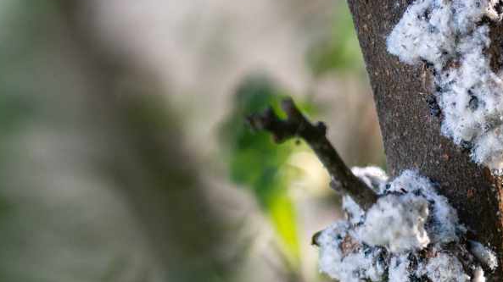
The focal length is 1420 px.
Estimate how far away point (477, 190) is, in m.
0.198
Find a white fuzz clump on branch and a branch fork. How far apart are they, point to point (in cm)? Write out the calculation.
White fuzz clump on branch: at (479, 62), depth: about 19.2 cm
Branch fork: at (316, 146), depth: about 19.0 cm
Offset in the image plane: about 2.5 cm
Depth offset = 19.2 - 19.0 = 0.2 cm
Straight-line distance = sqrt(offset in the image plane^2 + depth offset^2) = sqrt(2.5^2 + 0.2^2) = 2.5 cm
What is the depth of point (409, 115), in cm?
19.8
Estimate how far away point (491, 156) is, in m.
0.193
